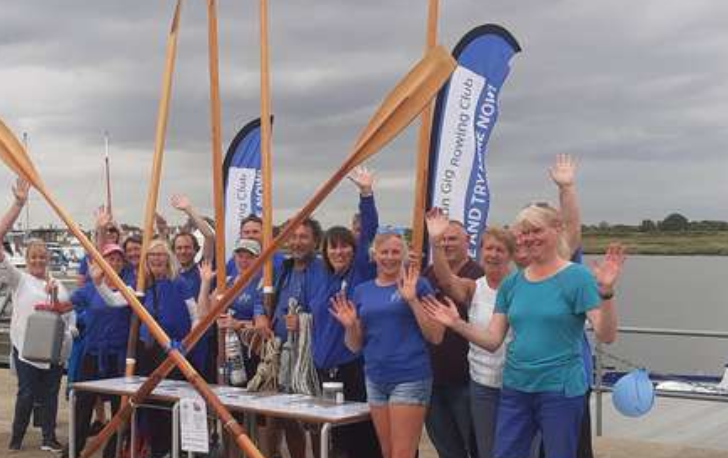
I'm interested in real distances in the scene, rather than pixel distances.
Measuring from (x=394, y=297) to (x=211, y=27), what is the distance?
9.71 ft

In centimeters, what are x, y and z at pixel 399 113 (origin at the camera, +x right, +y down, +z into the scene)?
(17, -55, 482)

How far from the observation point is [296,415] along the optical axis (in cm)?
492

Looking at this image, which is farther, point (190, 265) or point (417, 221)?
point (190, 265)

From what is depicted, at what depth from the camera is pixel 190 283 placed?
650cm

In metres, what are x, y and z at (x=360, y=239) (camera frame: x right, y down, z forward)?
(-0.02, 0.06, 5.41)

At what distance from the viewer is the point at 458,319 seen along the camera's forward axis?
4.55 m

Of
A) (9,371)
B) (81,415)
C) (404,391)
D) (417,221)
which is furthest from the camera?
(9,371)

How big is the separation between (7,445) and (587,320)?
15.9 feet

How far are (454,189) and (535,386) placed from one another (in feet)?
9.65

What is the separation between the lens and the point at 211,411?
5.90 metres

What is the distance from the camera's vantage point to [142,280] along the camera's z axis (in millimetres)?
6309

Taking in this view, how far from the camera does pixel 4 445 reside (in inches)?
294

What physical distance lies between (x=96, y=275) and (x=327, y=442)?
2.28 meters

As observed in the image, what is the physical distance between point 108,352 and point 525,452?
10.9ft

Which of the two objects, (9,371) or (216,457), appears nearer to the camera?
(216,457)

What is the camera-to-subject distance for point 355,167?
16.5ft

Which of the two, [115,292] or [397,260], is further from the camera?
[115,292]

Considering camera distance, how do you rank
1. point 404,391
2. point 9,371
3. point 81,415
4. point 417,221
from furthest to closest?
point 9,371 > point 81,415 > point 417,221 > point 404,391

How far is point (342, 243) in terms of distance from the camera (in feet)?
17.6

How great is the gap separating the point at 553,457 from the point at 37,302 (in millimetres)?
4299

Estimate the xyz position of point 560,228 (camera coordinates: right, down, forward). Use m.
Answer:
(0.85, 0.00, 4.46)

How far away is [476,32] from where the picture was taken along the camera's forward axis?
7.19 m
